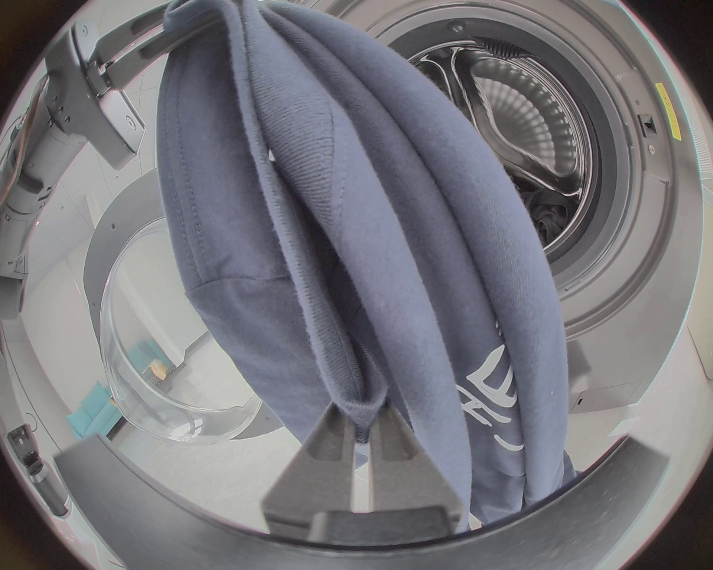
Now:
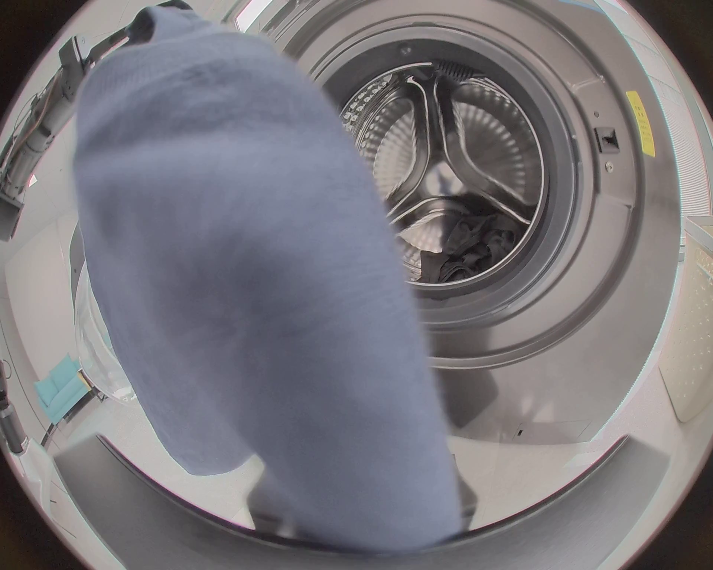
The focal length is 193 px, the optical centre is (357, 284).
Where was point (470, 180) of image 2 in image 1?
[502, 154]
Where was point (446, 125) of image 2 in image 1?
[470, 100]
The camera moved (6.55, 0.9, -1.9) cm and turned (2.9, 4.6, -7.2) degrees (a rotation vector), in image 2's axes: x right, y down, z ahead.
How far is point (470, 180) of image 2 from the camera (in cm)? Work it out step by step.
In image 1: (502, 154)
Lens distortion: too large to triangulate
Depth ~ 34.5 cm
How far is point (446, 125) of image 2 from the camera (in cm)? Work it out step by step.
In image 1: (470, 100)
Lens distortion: too large to triangulate
Depth ~ 32.1 cm
